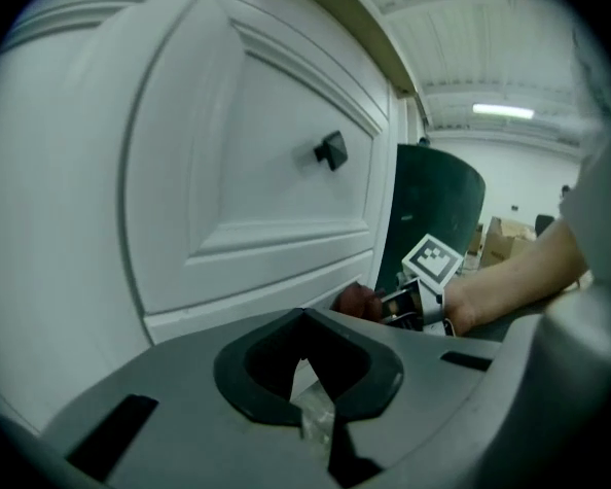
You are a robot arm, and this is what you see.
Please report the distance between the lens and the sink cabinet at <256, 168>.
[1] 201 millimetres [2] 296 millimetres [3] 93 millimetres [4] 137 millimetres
[3]
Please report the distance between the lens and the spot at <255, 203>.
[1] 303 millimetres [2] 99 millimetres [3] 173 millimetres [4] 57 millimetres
[2]
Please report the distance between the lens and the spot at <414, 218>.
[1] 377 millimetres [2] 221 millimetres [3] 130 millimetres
[1]
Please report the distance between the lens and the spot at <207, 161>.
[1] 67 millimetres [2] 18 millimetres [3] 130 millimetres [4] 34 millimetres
[1]
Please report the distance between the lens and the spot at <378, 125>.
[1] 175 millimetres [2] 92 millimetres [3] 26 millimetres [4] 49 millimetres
[1]
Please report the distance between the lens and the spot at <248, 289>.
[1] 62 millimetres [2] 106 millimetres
[2]
